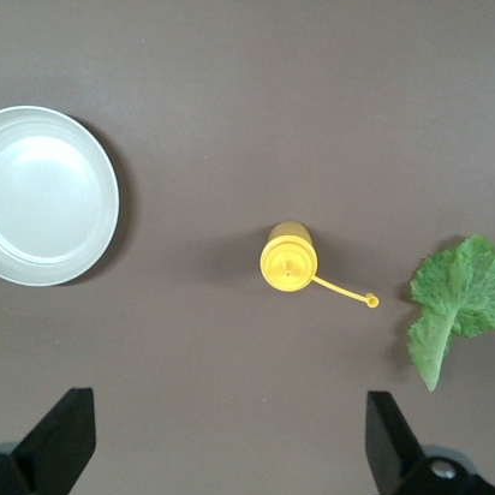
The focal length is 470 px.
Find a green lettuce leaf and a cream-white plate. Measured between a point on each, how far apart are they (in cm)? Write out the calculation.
Green lettuce leaf: pixel (466, 287), depth ≈ 49.6 cm
Cream-white plate: pixel (30, 185), depth ≈ 52.7 cm
Difference across the image ≈ 49.6 cm
Depth difference = 52.7 - 49.6 = 3.1 cm
Total distance = √(difference across the image² + depth difference²) = √(49.6² + 3.1²) = 49.7 cm
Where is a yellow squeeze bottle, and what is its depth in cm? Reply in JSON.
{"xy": [290, 260], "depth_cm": 37.1}
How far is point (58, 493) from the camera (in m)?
0.124
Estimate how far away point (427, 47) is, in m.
0.486
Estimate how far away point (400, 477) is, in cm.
11.2
